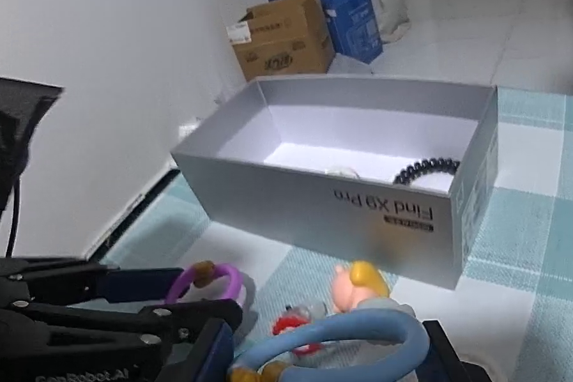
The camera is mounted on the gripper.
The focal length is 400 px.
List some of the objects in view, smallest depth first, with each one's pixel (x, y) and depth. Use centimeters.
pink and yellow toy: [362, 282], 17.6 cm
black coiled hair tie: [447, 165], 23.9 cm
gray cardboard box: [312, 162], 29.0 cm

